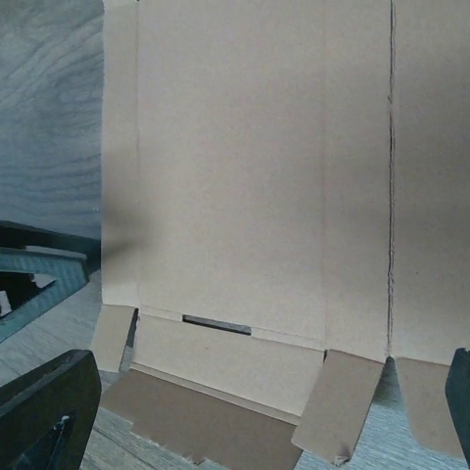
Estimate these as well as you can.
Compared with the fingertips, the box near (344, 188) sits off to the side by 3.0 centimetres right.
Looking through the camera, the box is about 16.1 centimetres away.
